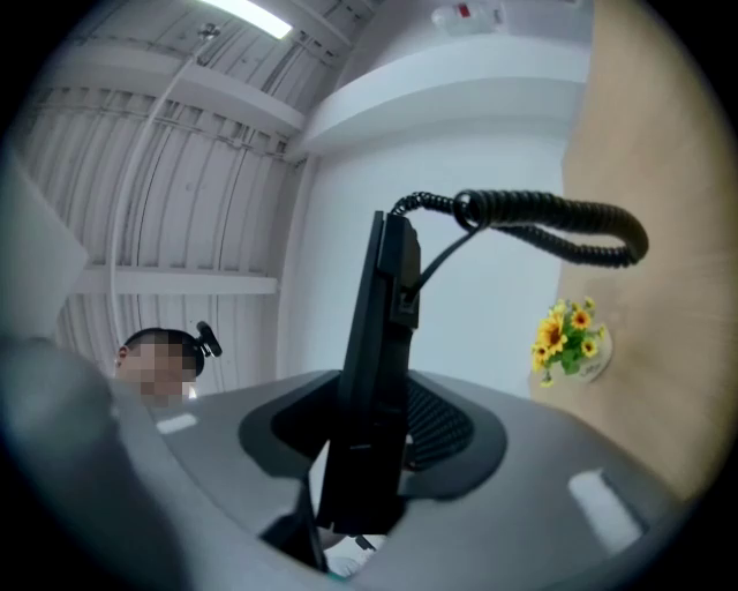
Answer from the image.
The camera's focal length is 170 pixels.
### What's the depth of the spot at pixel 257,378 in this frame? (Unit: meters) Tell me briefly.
The spot at pixel 257,378 sits 1.8 m from the camera.

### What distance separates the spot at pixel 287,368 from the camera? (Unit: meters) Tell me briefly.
The spot at pixel 287,368 sits 1.6 m from the camera.

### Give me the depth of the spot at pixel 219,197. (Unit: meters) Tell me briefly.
Seen from the camera, the spot at pixel 219,197 lies at a depth of 1.2 m.

